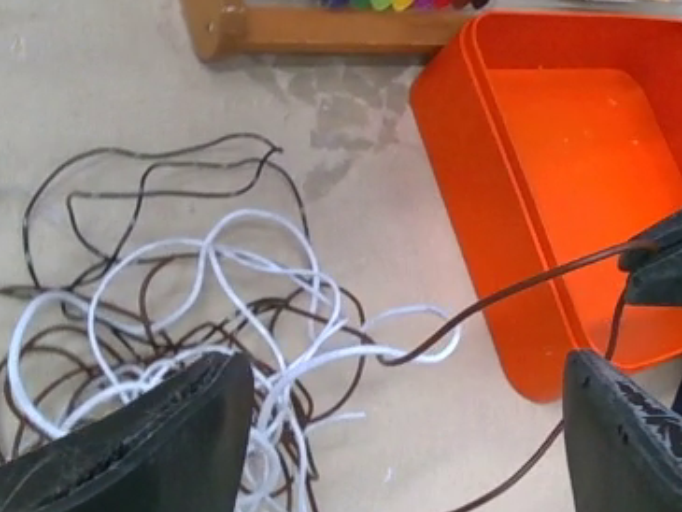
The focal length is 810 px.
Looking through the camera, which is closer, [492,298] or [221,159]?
[492,298]

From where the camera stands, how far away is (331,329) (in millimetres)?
343

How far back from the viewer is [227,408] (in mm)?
132

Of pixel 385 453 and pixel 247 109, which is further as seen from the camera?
pixel 247 109

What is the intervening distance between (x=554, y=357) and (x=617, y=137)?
18.6cm

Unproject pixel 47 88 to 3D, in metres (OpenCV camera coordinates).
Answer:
(-0.117, -0.067, 0.338)

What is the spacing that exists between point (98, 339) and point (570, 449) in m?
0.218

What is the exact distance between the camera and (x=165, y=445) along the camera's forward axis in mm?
104

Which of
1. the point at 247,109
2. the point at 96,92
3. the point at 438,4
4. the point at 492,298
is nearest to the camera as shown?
the point at 492,298

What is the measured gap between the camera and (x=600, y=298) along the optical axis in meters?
0.417

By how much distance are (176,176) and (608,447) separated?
0.271 m

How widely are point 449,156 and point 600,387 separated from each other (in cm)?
28.5

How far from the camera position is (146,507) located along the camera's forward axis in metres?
0.099

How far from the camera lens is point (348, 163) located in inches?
15.19

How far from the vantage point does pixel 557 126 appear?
454mm

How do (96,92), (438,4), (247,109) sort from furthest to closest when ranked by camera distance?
(438,4), (247,109), (96,92)

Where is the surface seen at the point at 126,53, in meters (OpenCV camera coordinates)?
(-0.092, -0.088, 0.359)

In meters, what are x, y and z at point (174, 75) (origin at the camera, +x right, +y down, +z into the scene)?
(-0.072, -0.080, 0.365)

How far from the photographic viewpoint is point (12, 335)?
300mm

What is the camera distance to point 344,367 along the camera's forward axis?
34.5cm

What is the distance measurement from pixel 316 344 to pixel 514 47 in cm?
20.3

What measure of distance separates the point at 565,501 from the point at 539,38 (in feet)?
0.781
